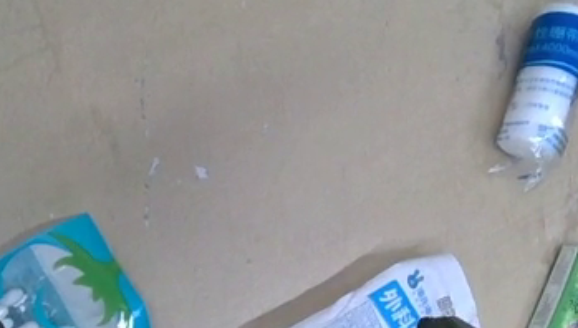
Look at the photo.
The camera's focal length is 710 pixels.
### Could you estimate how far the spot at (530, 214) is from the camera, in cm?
40.0 cm

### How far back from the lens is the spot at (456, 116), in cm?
38.2 cm

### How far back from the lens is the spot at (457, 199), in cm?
37.9 cm

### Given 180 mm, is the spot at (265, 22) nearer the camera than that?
No

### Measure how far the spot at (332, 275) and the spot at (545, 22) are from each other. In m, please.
0.178 m

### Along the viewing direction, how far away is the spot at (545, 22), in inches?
15.2 in

